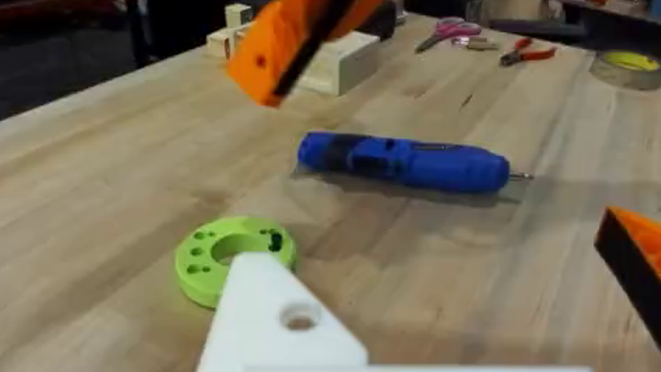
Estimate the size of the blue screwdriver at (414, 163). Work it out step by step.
Real size ≈ 24.3 cm
Endpoints: (299, 151), (532, 177)
Size in the image = √((532 − 299)² + (177 − 151)²) = 234 px
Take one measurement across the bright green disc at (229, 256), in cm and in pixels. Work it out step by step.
Real size ≈ 8.7 cm
Endpoints: (179, 281), (283, 230)
Size in the image = √((283 − 179)² + (281 − 230)²) = 116 px
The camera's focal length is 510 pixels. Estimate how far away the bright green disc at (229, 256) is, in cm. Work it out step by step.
Depth = focal length × real size / size in the image = 510 × 8.7 / 116 = 38.2 cm
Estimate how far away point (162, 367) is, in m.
0.322
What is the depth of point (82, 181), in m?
0.482
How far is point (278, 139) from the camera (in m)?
0.572
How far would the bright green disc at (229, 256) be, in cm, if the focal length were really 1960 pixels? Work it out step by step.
Depth = focal length × real size / size in the image = 1960 × 8.7 / 116 = 147.0 cm
